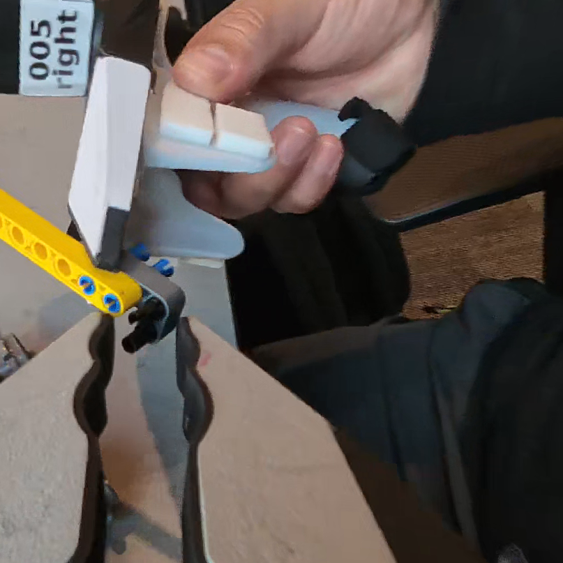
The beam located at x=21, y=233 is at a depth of 5 in.
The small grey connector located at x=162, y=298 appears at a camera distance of 5 in.
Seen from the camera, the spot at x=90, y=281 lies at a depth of 5 in.
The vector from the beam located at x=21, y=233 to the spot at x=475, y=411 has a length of 11 in.
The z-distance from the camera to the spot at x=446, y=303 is 47 in.
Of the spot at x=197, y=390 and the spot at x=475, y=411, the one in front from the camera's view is the spot at x=197, y=390.
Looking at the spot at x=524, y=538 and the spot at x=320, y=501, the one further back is the spot at x=524, y=538.
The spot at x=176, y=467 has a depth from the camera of 9 in.
